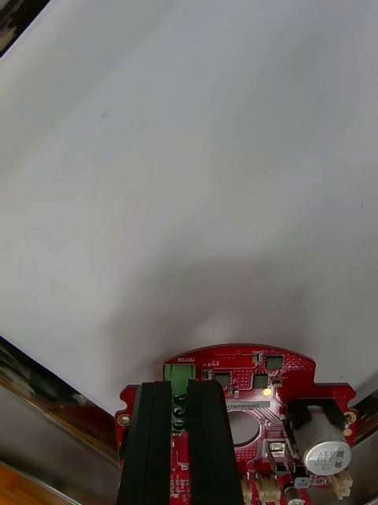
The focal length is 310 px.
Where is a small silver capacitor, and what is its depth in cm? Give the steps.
Location: (319, 446)
Opposite edges: (299, 453), (339, 430)
Size in the image = sqrt((339 - 299)^2 + (453 - 430)^2) = 46 px
True size ≈ 1.6 cm
Depth = focal length * true size / size in the image = 310 * 1.6 / 46 = 10.8 cm
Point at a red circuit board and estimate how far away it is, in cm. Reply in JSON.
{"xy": [294, 375], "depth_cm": 11.8}
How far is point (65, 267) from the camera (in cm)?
11.9
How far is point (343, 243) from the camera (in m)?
0.127
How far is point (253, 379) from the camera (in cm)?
11.8
